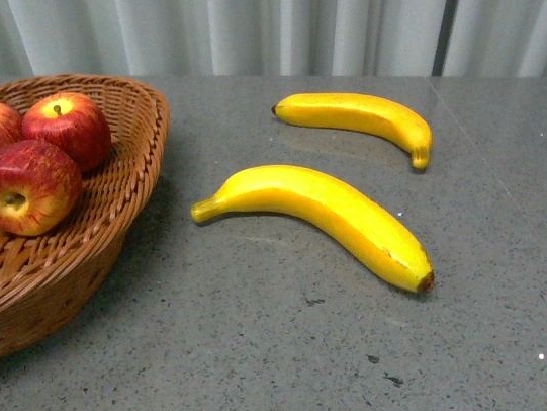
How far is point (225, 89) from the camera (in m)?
0.588
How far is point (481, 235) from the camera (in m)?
0.326
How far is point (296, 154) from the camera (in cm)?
43.4
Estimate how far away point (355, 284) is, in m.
0.285
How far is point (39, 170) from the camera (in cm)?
28.6
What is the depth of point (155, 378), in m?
0.230
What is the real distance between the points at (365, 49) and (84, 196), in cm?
49.2
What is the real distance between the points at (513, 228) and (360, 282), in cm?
15.2
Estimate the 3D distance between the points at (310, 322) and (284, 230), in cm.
9.1
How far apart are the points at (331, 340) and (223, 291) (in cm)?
8.2
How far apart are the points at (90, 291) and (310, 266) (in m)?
0.157
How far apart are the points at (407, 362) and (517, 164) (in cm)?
28.0
